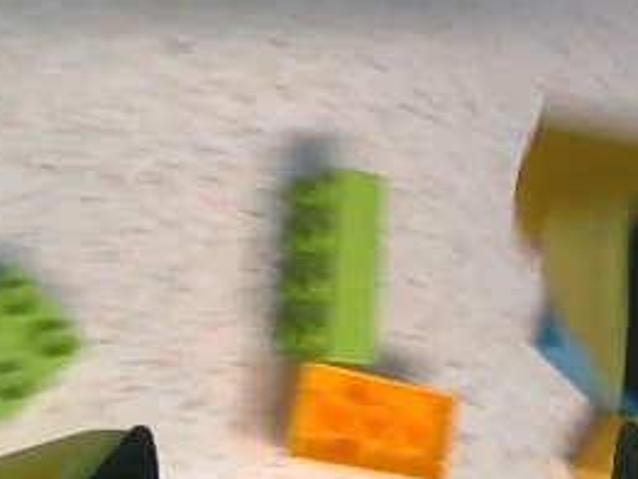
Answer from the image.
Input: Compared to the orange lego seen at (355, 419), which way vertically is the green brick seen at (8, 340) in the image, down or up? Return JSON.
Output: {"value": "up"}
Input: right or left: where does the orange lego seen at (355, 419) have to go to get to the green brick seen at (8, 340)? Return JSON.
Output: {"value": "left"}
Input: is the orange lego seen at (355, 419) too wide for a gripper opening of 2 in? Return JSON.
Output: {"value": false}
